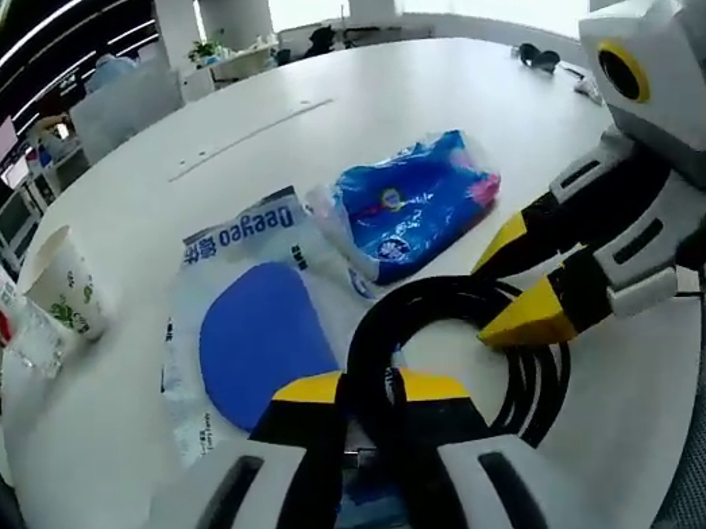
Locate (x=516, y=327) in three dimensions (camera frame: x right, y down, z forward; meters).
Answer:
(0.070, 0.028, 0.107)

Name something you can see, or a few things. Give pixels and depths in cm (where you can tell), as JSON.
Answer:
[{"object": "blue tissue pack", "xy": [412, 201], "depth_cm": 20.0}, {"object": "black coiled cable", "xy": [527, 390]}, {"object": "white table", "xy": [307, 109], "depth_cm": 41.1}, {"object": "printed paper cup", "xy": [66, 282]}]

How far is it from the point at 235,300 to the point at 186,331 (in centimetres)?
3.9

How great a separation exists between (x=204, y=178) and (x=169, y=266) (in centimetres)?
14.3

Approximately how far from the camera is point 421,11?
1738 millimetres

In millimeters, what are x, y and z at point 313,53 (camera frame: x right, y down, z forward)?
(-357, -1833, 1980)

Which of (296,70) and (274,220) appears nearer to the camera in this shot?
(274,220)

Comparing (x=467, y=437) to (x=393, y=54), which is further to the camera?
(x=393, y=54)

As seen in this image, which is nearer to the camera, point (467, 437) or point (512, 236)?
point (467, 437)

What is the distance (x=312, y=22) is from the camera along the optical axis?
102.35 inches

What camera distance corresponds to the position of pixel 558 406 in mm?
102

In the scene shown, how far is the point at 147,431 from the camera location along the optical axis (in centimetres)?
11.9

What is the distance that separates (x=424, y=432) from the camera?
67 mm

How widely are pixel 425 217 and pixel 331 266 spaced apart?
73 millimetres

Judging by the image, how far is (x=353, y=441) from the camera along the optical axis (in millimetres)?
112

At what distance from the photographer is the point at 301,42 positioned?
2.06 meters

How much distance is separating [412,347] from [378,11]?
309.0cm

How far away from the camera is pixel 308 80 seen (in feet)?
1.88
